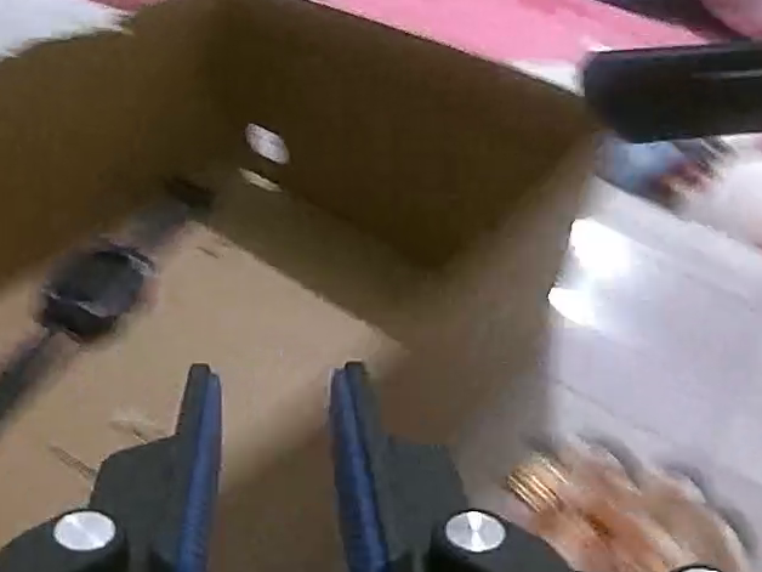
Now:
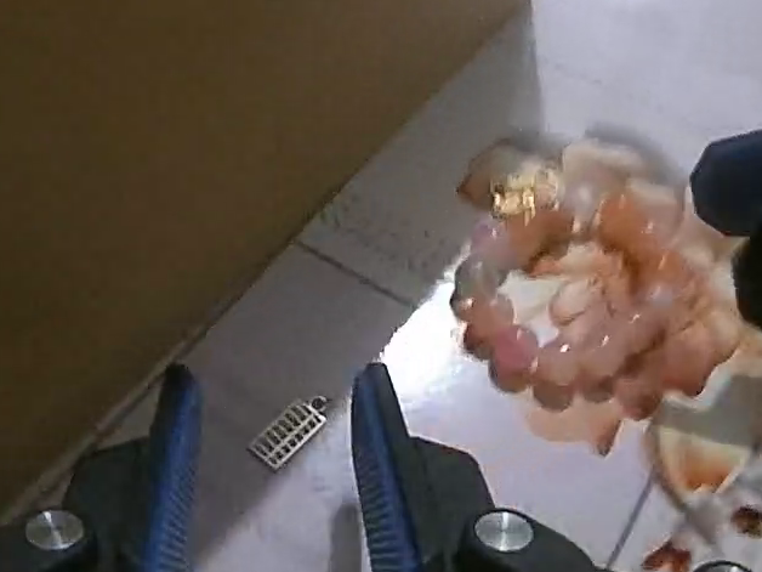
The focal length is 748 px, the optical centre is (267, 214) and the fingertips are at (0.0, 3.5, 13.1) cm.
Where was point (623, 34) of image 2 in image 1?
[616, 360]
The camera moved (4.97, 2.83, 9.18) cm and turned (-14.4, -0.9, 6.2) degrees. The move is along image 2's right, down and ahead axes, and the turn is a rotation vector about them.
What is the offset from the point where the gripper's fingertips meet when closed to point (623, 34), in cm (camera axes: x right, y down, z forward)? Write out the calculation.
Same point in image 1: (616, 360)
Lens distortion: too large to triangulate
Estimated depth ≈ 21.9 cm
Right of the camera ≈ 11.6 cm
Down from the camera ≈ -5.9 cm
Offset = (right, down, depth) - fingertips = (11.6, -5.9, 21.9) - (0.0, 3.5, 13.1) = (11.6, -9.4, 8.8) cm
If I closed now, would that point be between the fingertips? no
